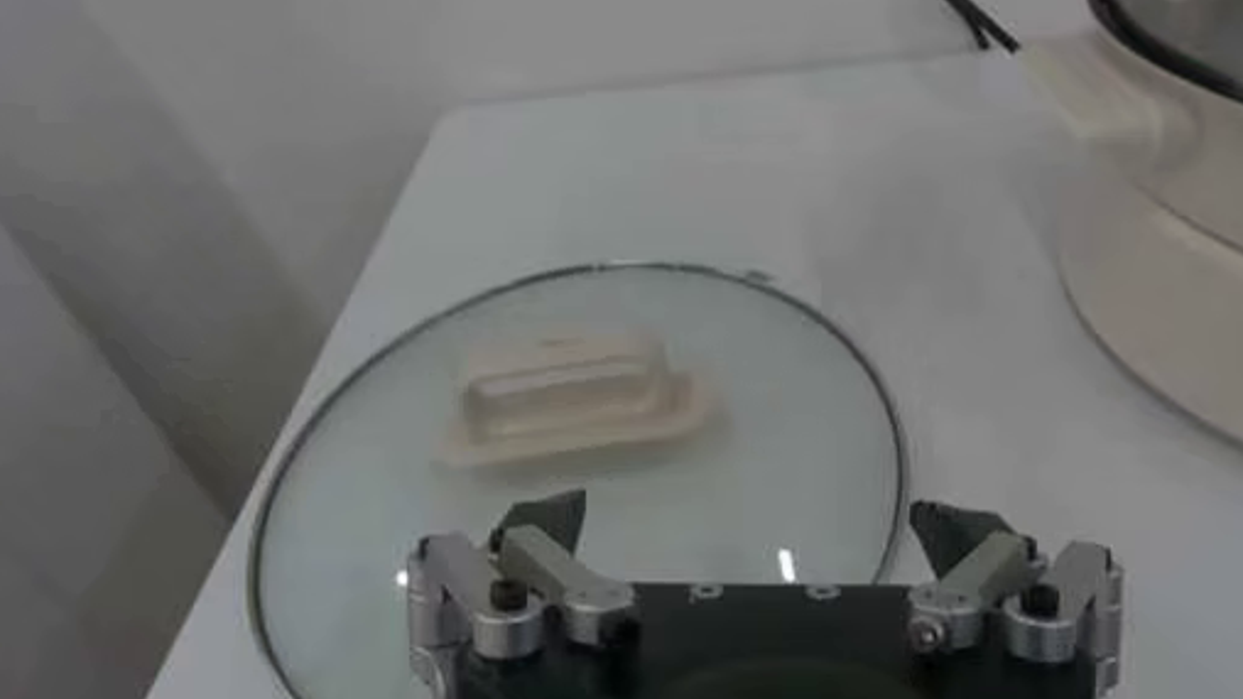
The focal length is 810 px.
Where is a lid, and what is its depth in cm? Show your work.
Location: (744, 481)
Opposite edges: (250, 615), (864, 360)
Span in the image = √((864 - 250)² + (615 - 360)²) = 665 px
True span ≈ 28.9 cm
Distance = focal length · true span / span in the image = 810 · 28.9 / 665 = 35.2 cm
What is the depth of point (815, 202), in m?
0.53
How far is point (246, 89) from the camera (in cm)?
65.1
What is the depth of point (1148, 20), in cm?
32.2
